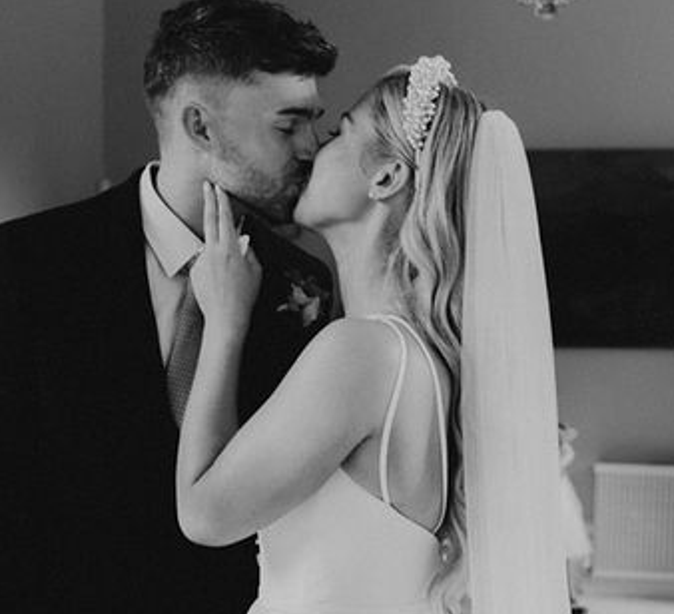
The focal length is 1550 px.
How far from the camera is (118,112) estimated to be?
30.5ft

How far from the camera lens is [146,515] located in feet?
6.49

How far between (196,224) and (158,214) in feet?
0.17

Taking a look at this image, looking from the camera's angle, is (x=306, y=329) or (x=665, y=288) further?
(x=665, y=288)

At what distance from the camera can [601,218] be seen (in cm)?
844

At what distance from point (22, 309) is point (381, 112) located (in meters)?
0.51

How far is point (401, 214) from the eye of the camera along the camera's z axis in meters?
1.97

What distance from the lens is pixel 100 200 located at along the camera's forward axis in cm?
207

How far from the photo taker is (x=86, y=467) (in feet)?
6.41

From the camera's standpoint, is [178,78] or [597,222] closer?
[178,78]

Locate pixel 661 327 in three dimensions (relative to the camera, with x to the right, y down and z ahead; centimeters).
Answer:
(175, 12, 843)

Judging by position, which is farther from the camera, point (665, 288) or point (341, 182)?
point (665, 288)

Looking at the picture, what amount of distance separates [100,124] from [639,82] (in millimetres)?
3140

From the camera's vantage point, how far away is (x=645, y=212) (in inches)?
330

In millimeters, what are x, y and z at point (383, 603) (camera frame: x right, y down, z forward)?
(60, 379, 1967)

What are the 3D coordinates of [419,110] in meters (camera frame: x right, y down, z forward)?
(0.10, -0.24, 1.91)

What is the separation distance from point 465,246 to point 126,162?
24.7ft

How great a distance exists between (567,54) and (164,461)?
6.97 meters

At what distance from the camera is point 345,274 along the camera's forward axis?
78.7 inches

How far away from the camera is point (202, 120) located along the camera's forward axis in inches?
78.9

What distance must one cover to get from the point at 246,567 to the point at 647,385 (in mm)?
6619
